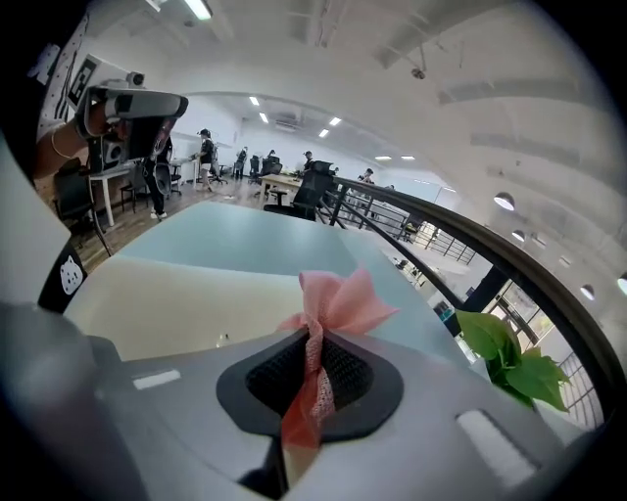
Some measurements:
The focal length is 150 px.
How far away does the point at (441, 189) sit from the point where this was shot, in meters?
4.319 meters.
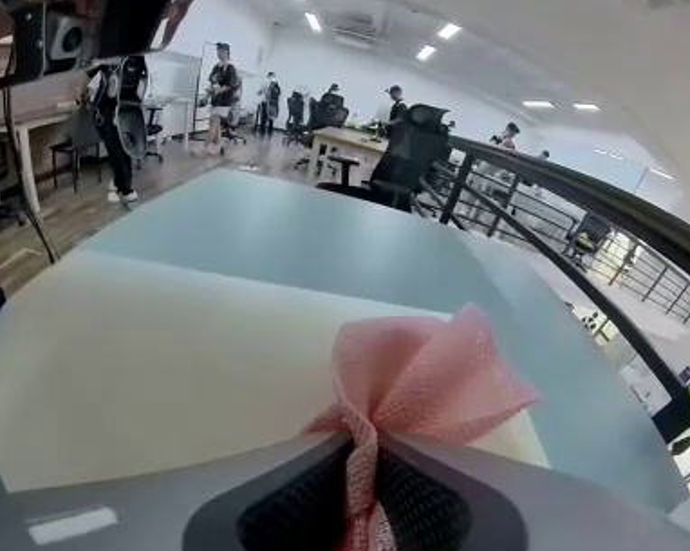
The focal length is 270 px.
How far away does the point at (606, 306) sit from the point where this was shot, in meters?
0.458 meters.
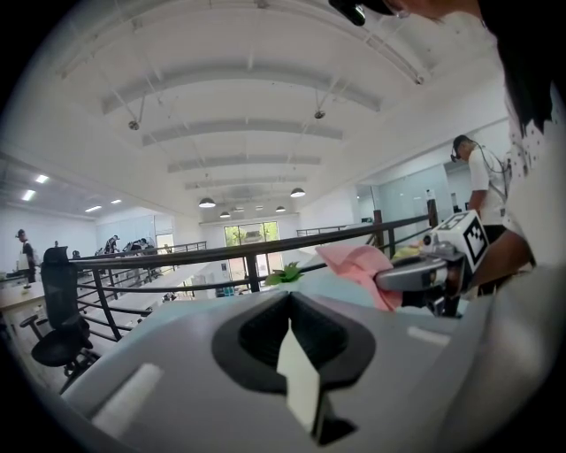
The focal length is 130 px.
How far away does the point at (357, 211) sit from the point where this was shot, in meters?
4.405 meters.
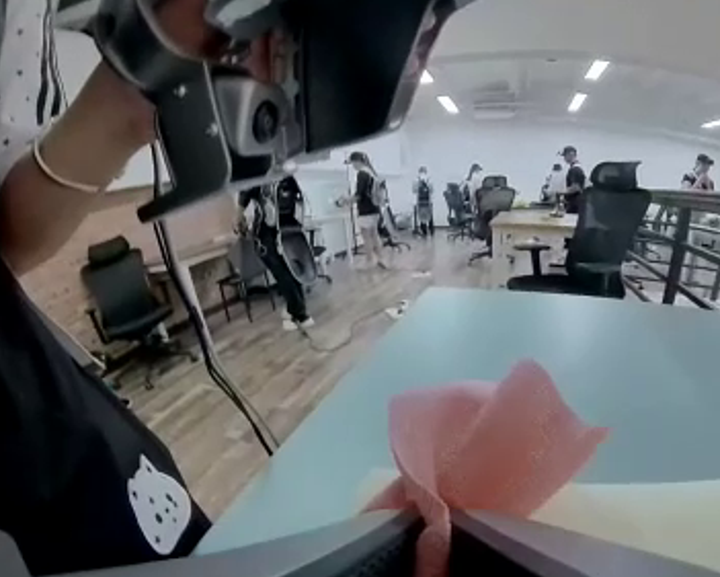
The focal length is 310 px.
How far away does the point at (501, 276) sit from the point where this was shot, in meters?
2.087 meters.
